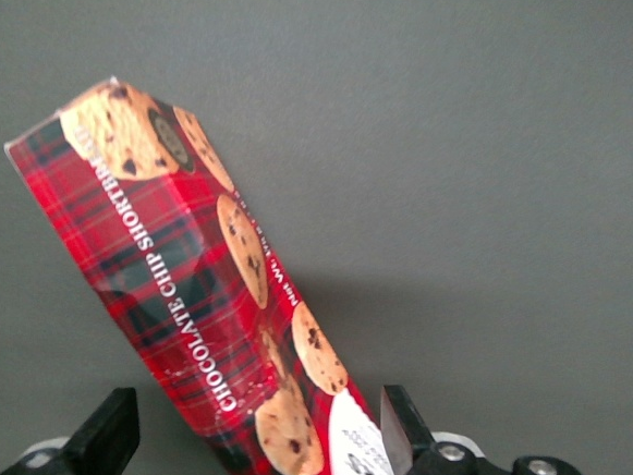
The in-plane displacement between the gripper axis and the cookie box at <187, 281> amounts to 1in left and 2in up.
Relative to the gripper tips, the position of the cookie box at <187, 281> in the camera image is higher.
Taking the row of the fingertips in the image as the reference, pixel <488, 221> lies above it.
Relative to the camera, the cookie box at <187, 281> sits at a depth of 5in.
